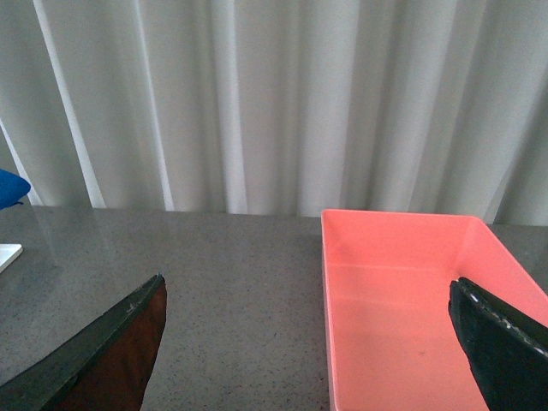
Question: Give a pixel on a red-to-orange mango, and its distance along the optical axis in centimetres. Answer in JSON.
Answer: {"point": null, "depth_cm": null}

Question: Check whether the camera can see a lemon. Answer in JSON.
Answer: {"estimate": false}

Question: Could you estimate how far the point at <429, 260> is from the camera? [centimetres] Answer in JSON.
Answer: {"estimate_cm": 55.8}

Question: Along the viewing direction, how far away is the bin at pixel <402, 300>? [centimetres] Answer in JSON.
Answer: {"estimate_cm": 50.3}

